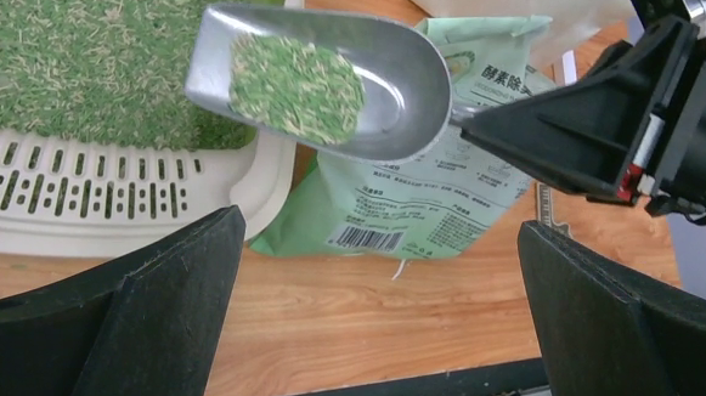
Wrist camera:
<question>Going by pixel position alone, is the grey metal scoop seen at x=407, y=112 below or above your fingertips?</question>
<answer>Above.</answer>
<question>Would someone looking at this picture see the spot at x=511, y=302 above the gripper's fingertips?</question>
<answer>No.</answer>
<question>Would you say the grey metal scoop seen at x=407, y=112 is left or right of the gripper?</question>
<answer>Right.</answer>
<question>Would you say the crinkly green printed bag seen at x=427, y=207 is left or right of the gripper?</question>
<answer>Right.</answer>
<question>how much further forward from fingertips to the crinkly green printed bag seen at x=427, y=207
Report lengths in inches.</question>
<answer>6.4 in.</answer>
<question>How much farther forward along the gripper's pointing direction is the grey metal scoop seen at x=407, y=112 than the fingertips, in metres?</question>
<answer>0.115 m.</answer>
